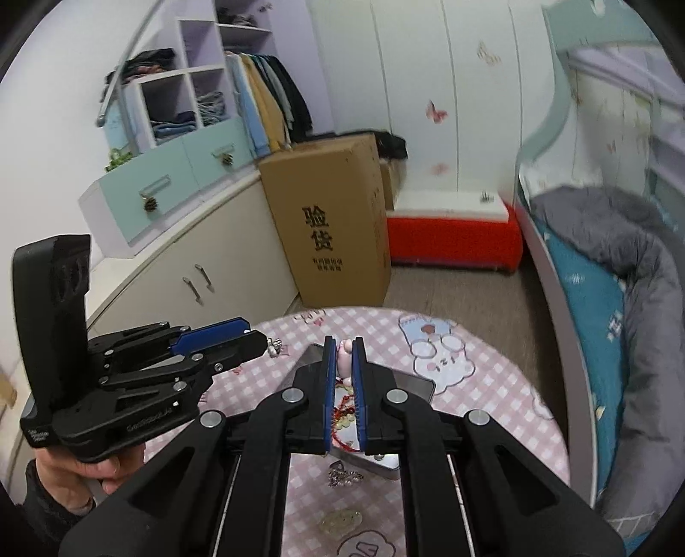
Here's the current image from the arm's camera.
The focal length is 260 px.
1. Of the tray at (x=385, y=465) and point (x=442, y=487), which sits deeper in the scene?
the tray at (x=385, y=465)
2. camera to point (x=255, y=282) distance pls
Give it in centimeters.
~112.1 cm
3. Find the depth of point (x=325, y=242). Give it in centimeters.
~116.4 cm
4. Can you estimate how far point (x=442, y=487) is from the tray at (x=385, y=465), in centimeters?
~16.6 cm
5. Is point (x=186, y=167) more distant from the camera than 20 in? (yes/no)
yes
